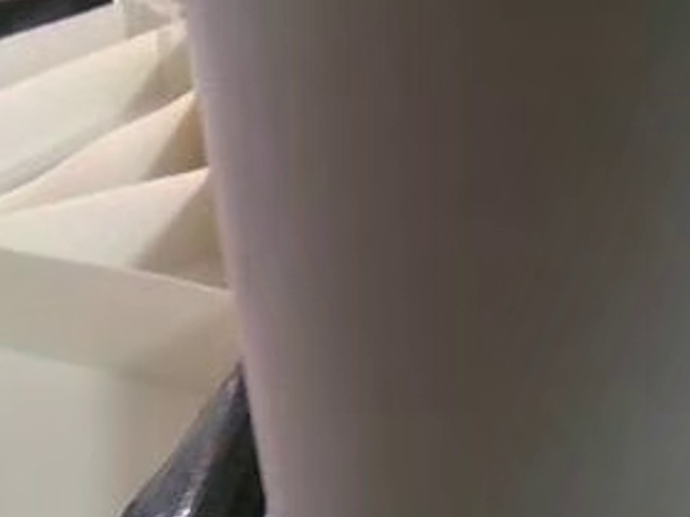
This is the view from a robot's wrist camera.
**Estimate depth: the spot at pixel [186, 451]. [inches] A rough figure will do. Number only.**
3

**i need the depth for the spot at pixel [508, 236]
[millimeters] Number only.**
50

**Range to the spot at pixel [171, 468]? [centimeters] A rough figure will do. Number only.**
7

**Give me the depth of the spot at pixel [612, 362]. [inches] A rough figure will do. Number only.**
2

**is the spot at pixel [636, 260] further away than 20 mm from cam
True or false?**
true

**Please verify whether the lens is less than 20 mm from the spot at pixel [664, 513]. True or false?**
false

